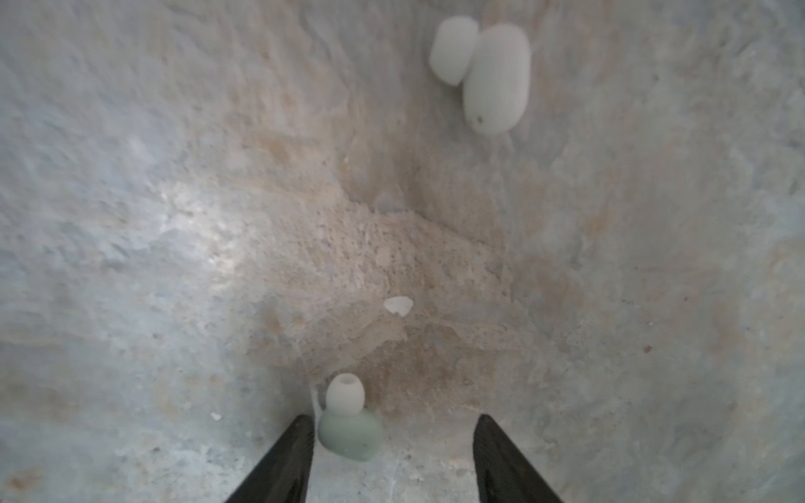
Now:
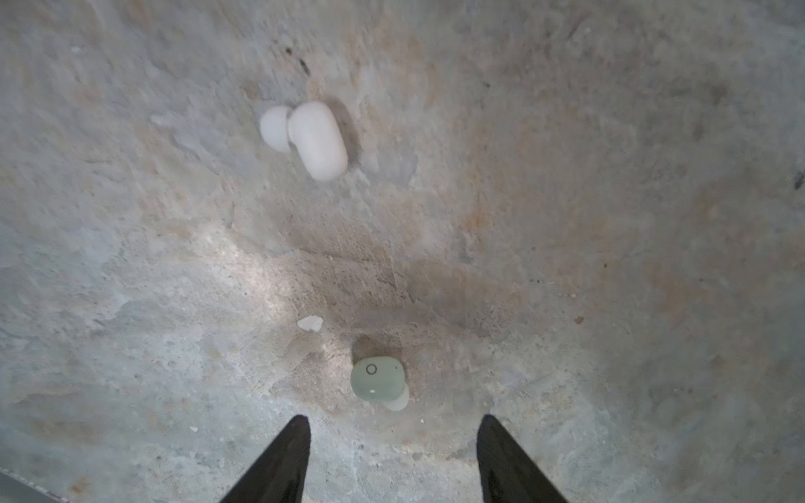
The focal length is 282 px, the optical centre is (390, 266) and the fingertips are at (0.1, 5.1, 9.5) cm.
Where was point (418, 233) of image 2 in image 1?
[541, 224]
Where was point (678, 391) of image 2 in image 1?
[696, 430]
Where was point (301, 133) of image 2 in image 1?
[496, 60]
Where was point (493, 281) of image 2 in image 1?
[591, 294]
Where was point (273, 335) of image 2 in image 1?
[352, 311]
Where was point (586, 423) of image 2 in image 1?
[618, 453]
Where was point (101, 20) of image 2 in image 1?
out of view
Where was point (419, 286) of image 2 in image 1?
[523, 285]
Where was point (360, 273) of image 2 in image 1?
[470, 257]
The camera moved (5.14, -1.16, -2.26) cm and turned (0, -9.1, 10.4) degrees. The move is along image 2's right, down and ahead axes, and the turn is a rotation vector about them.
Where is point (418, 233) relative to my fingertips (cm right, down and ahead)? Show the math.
Match in image 1: (541, 224)
Lens distortion: small
Without the rotation = (541, 224) rotated by (0, 9.1, -10.4) degrees = (593, 186)
Parallax in x = 593 - 418 = 175 px
Pixels from centre = 593 - 390 = 203 px
Depth = (focal length × move right - pixels from centre × move ahead) / parallax = (282 × 5.14 - 203 × (-2.26)) / 175 = (1449.48 - (-458.78)) / 175 = 1908.26 / 175 = 10.9 cm
Right of the camera = (x - centre x) × depth / focal length = (418 - 390) × 10.9 / 282 = 1.1 cm
Down from the camera = (y - centre y) × depth / focal length = (233 - 266) × 10.9 / 282 = -1.3 cm
From the fingertips = (right, down, depth) - fingertips = (1.1, -1.3, 10.9) - (0.1, 5.1, 9.5) = (1.0, -6.4, 1.4) cm
Is that point where the fingertips would close? no
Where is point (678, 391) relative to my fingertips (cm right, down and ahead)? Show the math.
Match in image 1: (696, 430)
Lens distortion: small
Without the rotation = (696, 430) rotated by (0, 9.1, -10.4) degrees = (849, 392)
Parallax in x = 849 - 678 = 171 px
Pixels from centre = 849 - 390 = 459 px
Depth = (focal length × move right - pixels from centre × move ahead) / parallax = (282 × 5.14 - 459 × (-2.26)) / 171 = (1449.48 - (-1037.34)) / 171 = 2486.82 / 171 = 14.5 cm
Right of the camera ≈ 14.9 cm
Down from the camera ≈ 6.0 cm
From the fingertips = (right, down, depth) - fingertips = (14.9, 6.0, 14.5) - (0.1, 5.1, 9.5) = (14.8, 0.9, 5.0) cm
Is that point where the fingertips would close? no
